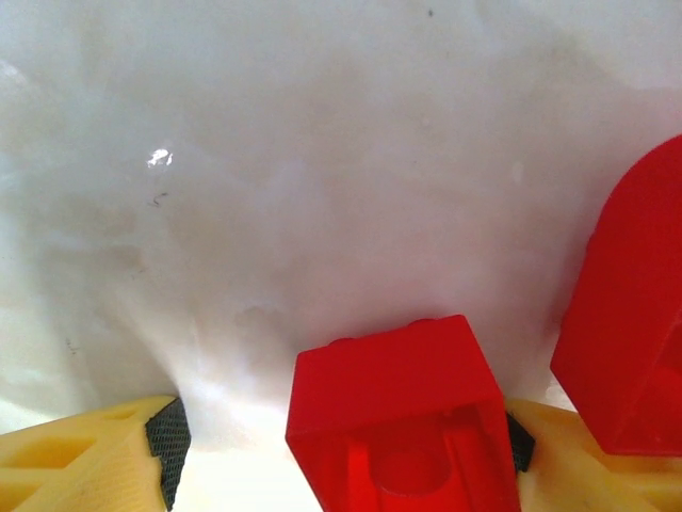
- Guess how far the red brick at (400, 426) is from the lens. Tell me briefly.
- About 63mm from the camera.
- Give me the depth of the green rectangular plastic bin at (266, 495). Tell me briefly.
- There isn't a green rectangular plastic bin in this view.
